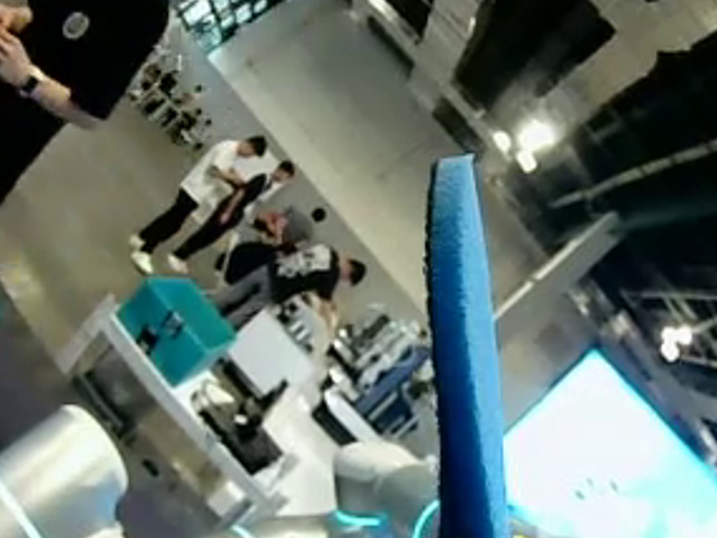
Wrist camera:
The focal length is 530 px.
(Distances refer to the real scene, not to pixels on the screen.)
### How far does point (393, 194) sit from point (124, 375)? Reply in plain English.
About 6.34 metres, straight-line.

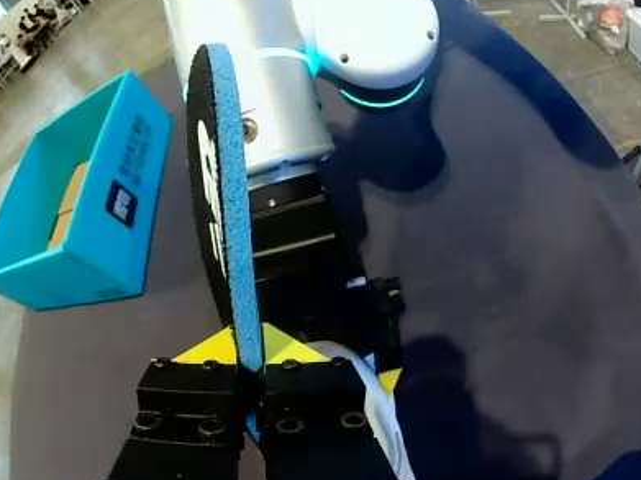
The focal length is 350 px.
### How far does the shoe located at (386, 431) sit from point (61, 10)? Reply in plain English.
About 9.68 metres, straight-line.

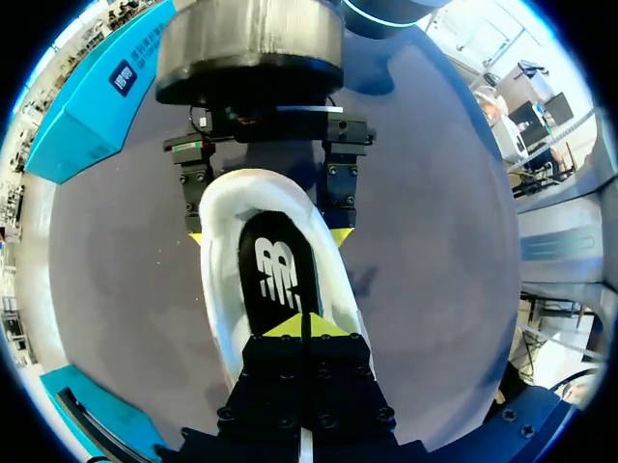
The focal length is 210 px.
### How far does point (340, 99) sit from the black insole located at (278, 276)? Reply in plain English.
About 0.22 metres, straight-line.

